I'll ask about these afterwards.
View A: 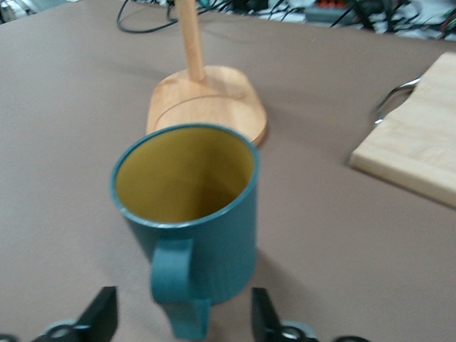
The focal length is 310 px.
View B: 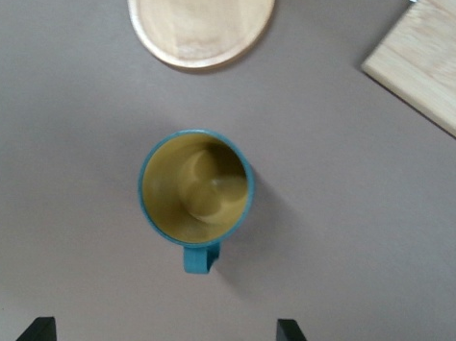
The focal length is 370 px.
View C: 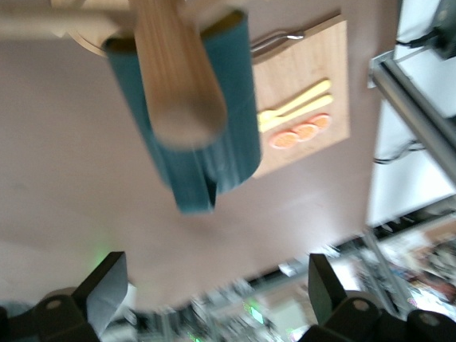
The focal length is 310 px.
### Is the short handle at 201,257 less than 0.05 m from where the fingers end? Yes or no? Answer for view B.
No

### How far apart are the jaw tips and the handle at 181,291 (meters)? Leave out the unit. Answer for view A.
0.032

